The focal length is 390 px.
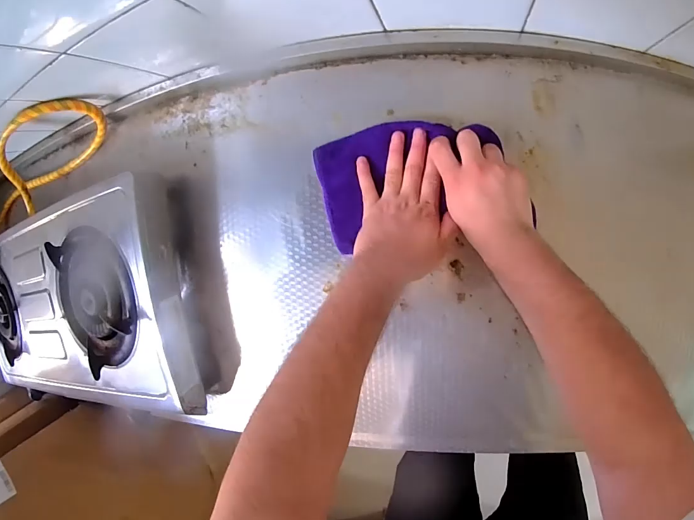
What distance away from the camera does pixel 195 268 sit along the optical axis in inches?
22.04

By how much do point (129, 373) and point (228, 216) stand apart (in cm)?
29.1

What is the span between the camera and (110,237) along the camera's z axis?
479 mm

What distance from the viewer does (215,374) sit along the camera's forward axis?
0.595m

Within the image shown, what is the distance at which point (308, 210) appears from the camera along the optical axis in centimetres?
49.5

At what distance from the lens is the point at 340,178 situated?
464 millimetres

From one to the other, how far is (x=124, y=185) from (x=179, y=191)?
104 millimetres

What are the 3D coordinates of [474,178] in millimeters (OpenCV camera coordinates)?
(126, -85, 377)

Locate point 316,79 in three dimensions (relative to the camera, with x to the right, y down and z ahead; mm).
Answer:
(-46, -232, 462)

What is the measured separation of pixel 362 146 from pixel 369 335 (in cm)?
23.2

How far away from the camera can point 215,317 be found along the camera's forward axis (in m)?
0.565

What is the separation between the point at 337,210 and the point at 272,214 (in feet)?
0.305

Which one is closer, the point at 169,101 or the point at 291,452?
the point at 291,452

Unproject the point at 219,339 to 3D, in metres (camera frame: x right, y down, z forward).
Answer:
(-0.200, 0.115, 0.572)

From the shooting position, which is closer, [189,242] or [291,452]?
[291,452]

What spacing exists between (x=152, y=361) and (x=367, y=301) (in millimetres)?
358

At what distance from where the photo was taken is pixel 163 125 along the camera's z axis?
53.2cm

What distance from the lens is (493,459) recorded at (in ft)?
2.810

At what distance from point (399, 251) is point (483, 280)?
0.409 feet

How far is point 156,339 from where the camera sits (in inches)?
19.60
